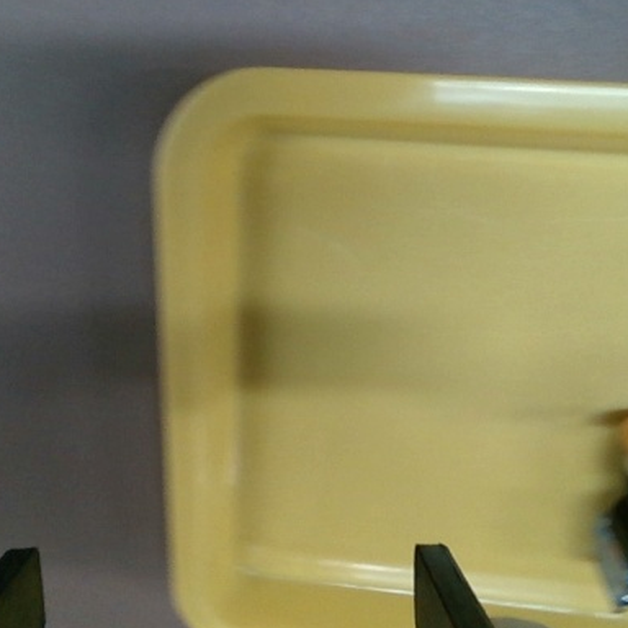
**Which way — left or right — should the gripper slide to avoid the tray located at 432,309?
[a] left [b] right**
a

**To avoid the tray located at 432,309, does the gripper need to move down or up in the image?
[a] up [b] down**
b

